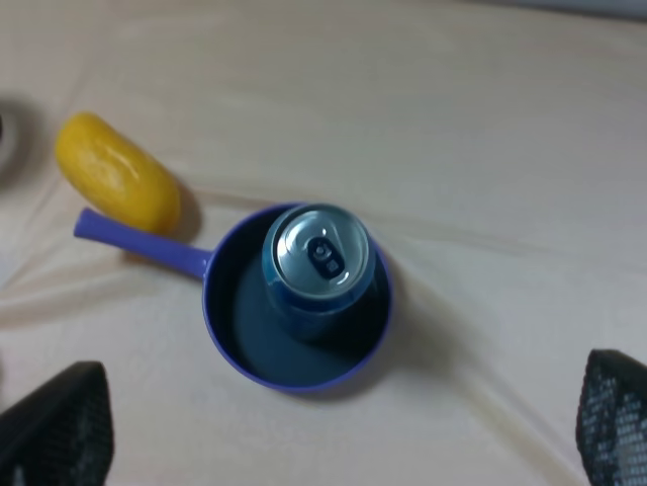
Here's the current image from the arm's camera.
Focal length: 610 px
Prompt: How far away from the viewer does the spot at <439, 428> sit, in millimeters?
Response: I'd say 485 mm.

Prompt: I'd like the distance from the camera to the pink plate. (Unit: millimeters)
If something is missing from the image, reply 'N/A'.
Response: N/A

